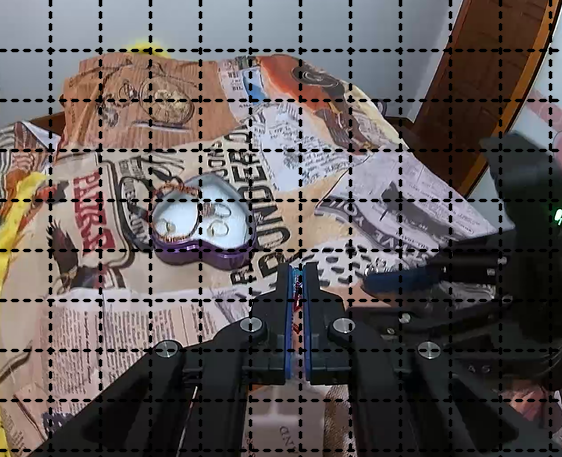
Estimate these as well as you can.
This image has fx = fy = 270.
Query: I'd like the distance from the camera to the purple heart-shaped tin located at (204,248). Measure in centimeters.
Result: Somewhere near 24 centimeters.
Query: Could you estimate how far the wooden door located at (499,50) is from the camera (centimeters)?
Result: Looks like 109 centimeters.
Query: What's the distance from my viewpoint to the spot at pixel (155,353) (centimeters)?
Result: Approximately 7 centimeters.
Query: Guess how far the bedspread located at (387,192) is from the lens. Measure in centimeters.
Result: It's 34 centimeters away.
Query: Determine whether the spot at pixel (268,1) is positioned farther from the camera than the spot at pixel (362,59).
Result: No
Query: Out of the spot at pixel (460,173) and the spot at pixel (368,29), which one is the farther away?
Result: I'd go with the spot at pixel (460,173).
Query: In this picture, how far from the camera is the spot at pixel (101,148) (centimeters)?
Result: Roughly 39 centimeters.
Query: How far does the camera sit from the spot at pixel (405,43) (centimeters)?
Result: It's roughly 148 centimeters from the lens.
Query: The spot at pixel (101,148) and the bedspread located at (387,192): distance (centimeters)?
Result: I'd say 47 centimeters.
